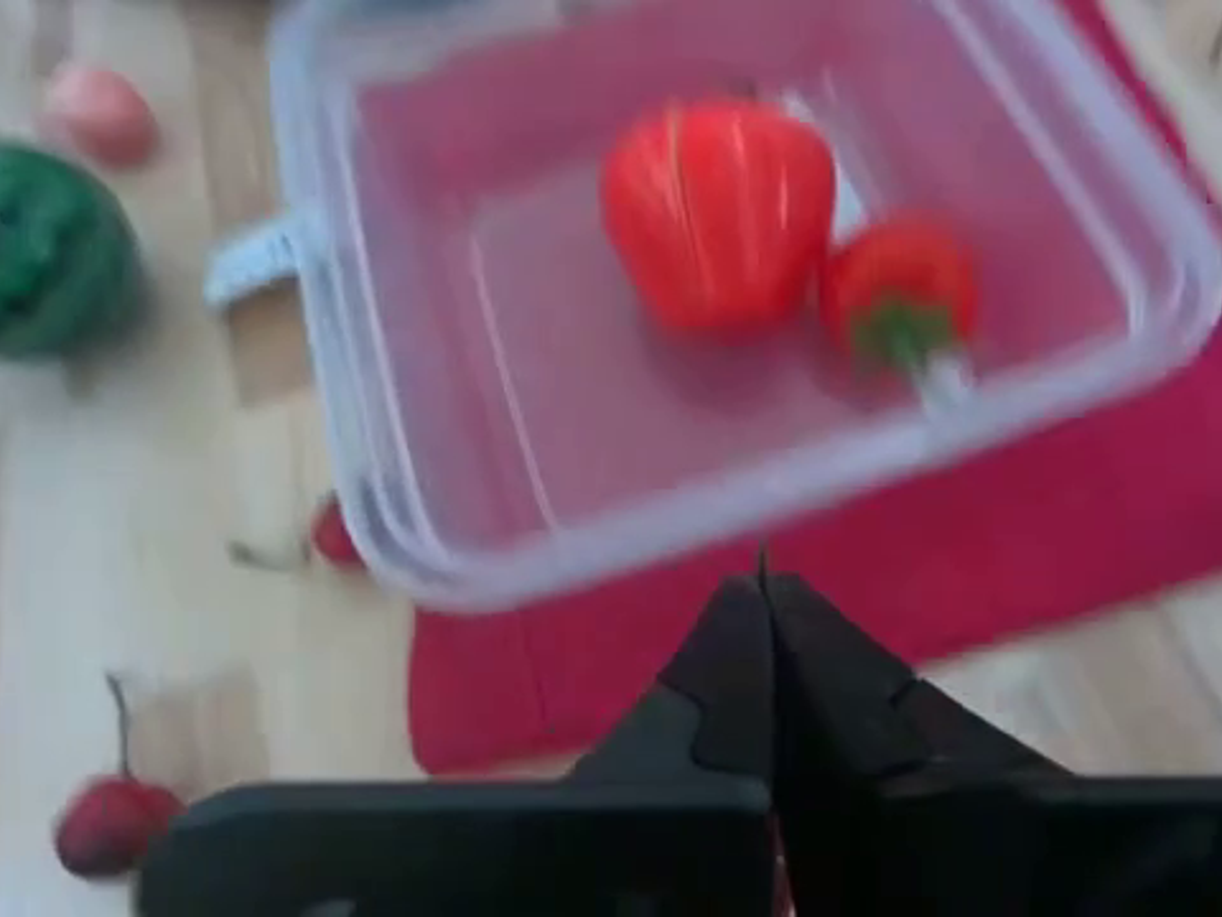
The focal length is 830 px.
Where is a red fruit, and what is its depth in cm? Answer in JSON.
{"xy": [324, 546], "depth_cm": 20.6}
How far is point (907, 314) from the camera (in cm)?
19.0
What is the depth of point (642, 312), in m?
0.236
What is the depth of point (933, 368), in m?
0.206
